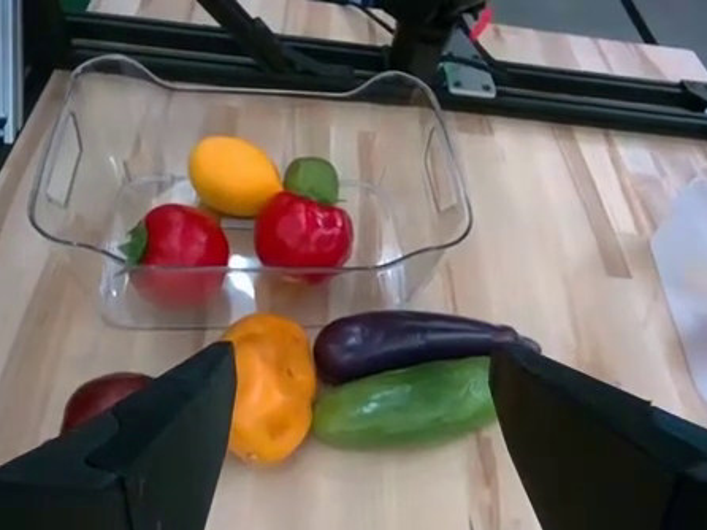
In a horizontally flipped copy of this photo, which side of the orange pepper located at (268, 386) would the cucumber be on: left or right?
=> left
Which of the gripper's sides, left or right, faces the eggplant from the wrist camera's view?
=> right
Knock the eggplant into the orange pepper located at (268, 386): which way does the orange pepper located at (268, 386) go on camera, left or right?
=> left
